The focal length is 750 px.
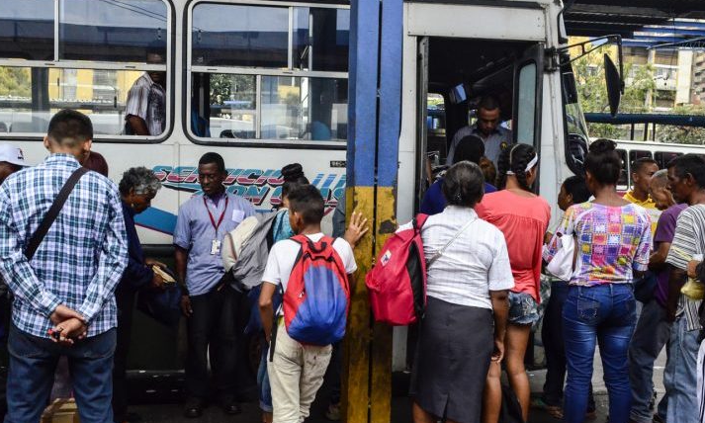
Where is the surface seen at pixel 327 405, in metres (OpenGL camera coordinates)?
(-0.19, -1.51, -5.81)

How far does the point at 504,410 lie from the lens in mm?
4574

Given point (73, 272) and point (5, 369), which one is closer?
point (73, 272)

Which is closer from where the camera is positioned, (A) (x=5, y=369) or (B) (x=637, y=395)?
(A) (x=5, y=369)

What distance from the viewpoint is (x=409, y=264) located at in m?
3.96

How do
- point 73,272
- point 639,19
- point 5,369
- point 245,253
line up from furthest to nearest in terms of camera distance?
1. point 639,19
2. point 245,253
3. point 5,369
4. point 73,272

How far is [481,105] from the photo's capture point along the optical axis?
6.57m

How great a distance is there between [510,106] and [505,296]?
3062 mm

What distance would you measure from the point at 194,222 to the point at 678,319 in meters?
3.37

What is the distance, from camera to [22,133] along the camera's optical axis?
5490 mm

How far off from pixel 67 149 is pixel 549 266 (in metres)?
2.81

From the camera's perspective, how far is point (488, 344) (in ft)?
13.4

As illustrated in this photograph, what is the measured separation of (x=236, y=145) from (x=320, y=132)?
650mm

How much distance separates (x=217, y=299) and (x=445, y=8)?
9.30 ft

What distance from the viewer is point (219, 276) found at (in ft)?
18.0

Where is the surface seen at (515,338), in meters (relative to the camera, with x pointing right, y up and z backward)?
(1.02, -0.79, -4.70)

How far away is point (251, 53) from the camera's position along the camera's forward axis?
18.7ft

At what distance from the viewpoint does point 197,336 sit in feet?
18.0

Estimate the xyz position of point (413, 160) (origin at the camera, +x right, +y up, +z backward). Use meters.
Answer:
(0.47, 0.39, -5.88)

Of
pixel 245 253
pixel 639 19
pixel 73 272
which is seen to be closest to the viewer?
pixel 73 272

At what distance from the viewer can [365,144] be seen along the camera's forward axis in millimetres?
4142

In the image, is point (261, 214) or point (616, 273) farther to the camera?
point (261, 214)

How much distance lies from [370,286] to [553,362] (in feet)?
7.88
